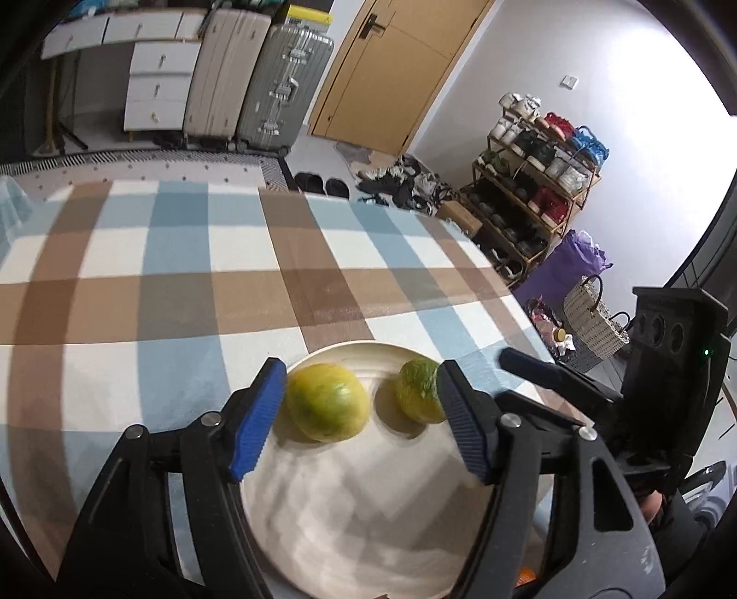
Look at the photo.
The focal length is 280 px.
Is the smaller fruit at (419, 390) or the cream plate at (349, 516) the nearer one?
the cream plate

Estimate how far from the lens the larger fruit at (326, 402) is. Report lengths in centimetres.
13.8 centimetres

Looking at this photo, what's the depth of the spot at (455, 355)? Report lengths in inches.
10.8 inches

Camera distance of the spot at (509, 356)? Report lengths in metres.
0.187 metres

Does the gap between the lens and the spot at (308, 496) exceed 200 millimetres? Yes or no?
no

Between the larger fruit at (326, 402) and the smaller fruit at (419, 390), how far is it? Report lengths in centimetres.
6.9 centimetres

